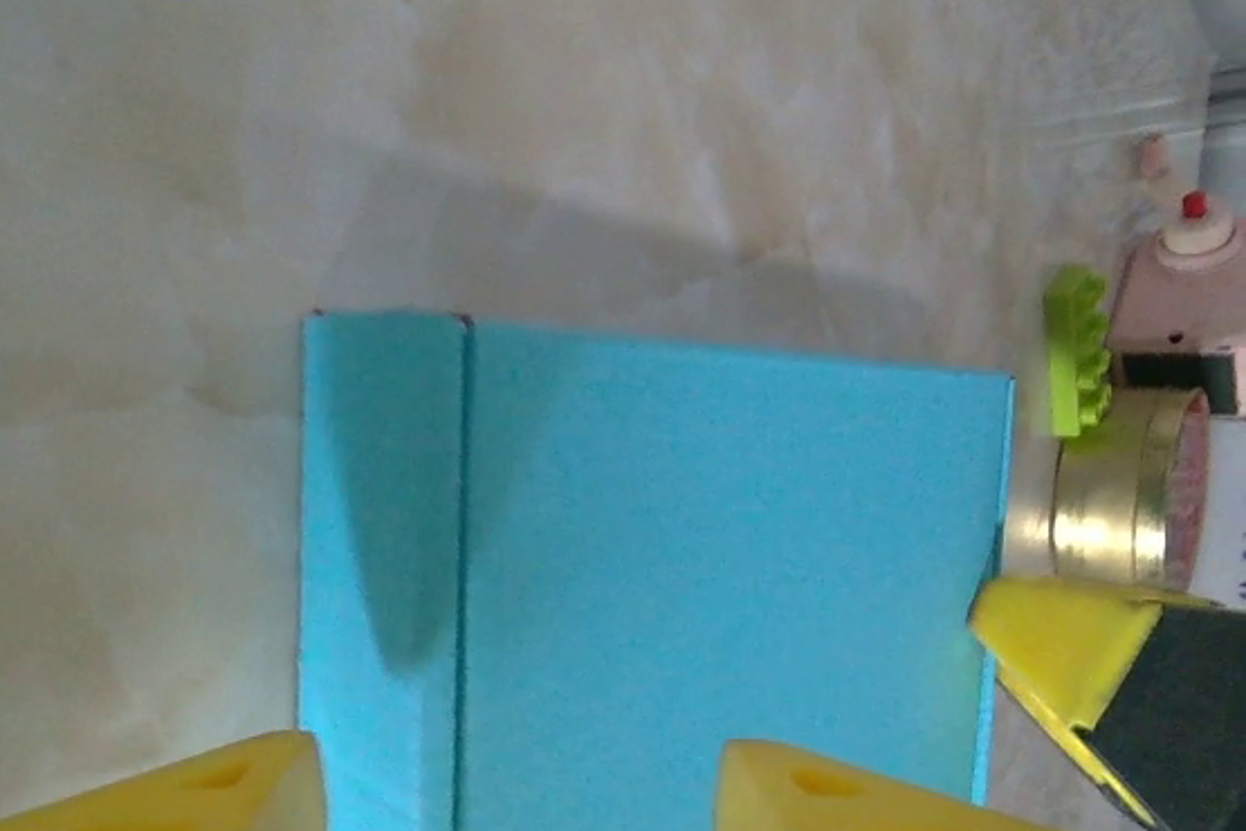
The green scrap @ (1078,360) — how wide is it in reality? (in m) Digits only.
=> 0.023
Next: overall length of the green scrap @ (1078,360). (in m) Digits only.
=> 0.068
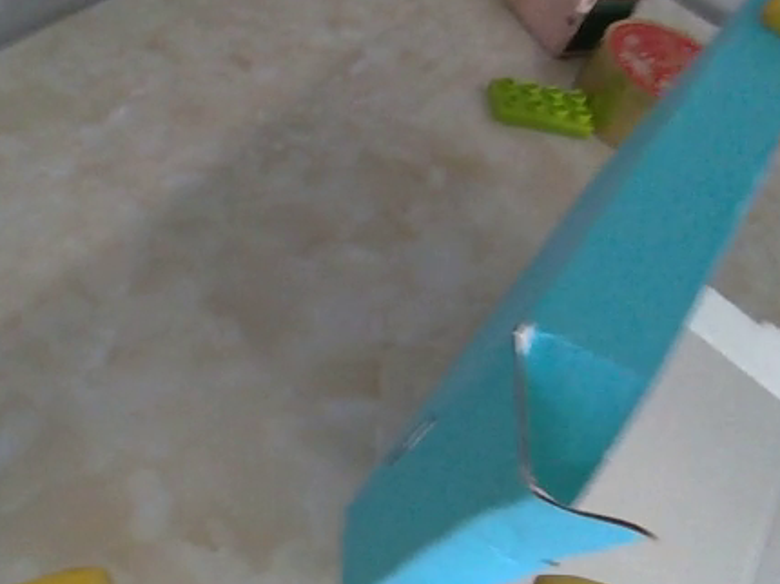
Next: overall length of the green brick @ (523,106). (in m) Digits only.
=> 0.067
